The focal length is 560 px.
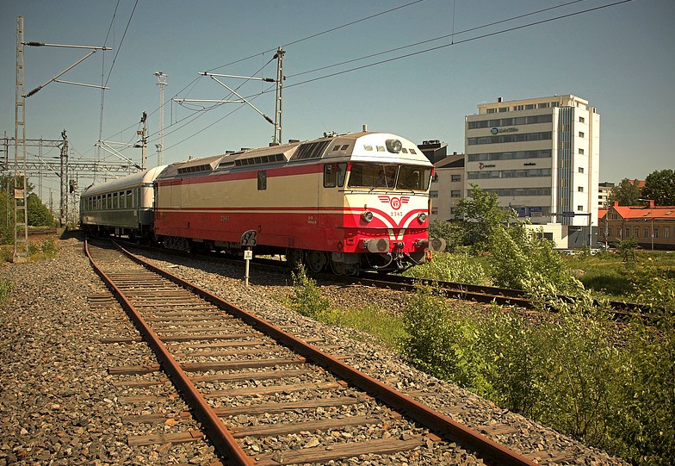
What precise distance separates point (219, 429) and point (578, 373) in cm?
394

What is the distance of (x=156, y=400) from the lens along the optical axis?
5.93m

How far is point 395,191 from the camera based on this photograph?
15104 millimetres

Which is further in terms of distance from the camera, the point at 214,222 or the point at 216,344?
the point at 214,222

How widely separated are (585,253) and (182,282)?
20712 millimetres

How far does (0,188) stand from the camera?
78210mm

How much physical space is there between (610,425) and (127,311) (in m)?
8.59

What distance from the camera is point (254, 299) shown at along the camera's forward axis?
488 inches

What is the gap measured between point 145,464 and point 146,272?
1419 cm

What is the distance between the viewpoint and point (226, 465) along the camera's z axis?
174 inches

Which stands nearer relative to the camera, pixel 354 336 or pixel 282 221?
pixel 354 336

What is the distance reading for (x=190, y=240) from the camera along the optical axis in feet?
81.7

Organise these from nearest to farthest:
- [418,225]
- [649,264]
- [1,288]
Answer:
[649,264] → [1,288] → [418,225]

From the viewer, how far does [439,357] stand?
7.56m

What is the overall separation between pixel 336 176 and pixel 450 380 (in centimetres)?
812

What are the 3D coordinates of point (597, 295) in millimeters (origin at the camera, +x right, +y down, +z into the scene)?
(6403, 1546, 13736)

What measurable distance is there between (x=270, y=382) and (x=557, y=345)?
3.51 m

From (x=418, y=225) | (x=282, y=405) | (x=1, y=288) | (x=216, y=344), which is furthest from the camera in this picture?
(x=418, y=225)

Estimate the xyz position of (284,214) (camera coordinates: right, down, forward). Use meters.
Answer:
(-1.57, -0.54, 16.58)

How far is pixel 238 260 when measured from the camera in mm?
21224

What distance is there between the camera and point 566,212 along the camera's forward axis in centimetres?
7912

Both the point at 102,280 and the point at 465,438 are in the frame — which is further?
the point at 102,280

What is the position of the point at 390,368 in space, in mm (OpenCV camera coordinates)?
(663, 1694, 6981)
